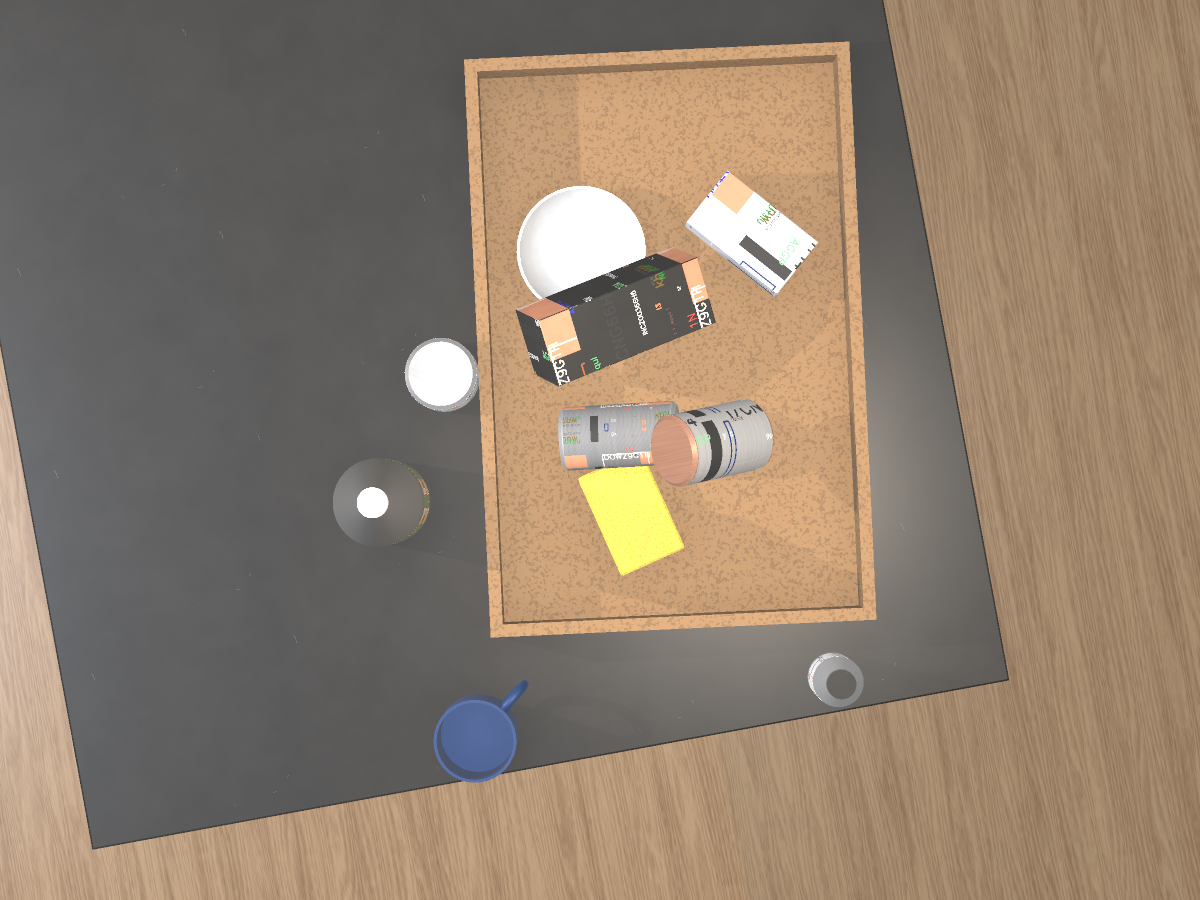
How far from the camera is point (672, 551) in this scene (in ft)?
13.042

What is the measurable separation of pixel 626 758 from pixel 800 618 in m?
0.953

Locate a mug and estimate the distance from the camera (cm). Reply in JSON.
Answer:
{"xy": [478, 736], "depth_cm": 400.4}

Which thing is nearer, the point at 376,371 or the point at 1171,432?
the point at 376,371

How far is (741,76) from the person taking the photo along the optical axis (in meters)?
4.012

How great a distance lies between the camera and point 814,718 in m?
4.846

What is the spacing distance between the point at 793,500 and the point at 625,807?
945 millimetres

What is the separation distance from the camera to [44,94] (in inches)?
158.07

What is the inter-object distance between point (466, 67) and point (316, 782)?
76.7 cm

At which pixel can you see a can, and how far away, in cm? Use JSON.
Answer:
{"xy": [609, 434], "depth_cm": 391.9}

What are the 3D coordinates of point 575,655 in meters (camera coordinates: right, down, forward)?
(-0.026, 0.217, 4.009)

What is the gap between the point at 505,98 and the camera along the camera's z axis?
4012 mm

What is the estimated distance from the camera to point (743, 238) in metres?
3.938

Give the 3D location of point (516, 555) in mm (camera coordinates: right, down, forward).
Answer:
(-88, 111, 4007)

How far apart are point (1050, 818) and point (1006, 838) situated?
2.43 inches

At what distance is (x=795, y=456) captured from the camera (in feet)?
13.150

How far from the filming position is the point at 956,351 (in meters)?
4.851

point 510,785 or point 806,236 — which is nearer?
point 806,236
